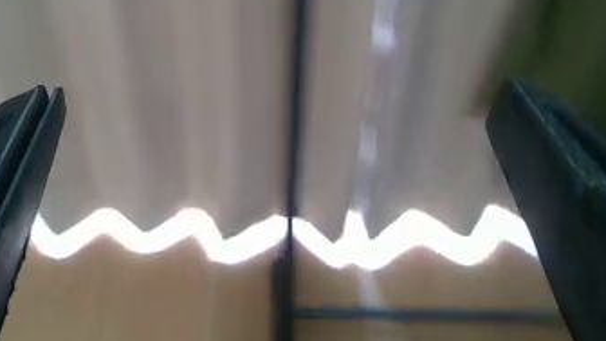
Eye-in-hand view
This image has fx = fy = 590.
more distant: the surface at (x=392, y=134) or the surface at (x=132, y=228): The surface at (x=132, y=228)
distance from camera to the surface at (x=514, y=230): 124.9 cm
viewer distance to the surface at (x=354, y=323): 111.2 cm
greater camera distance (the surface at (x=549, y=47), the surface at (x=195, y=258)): The surface at (x=195, y=258)
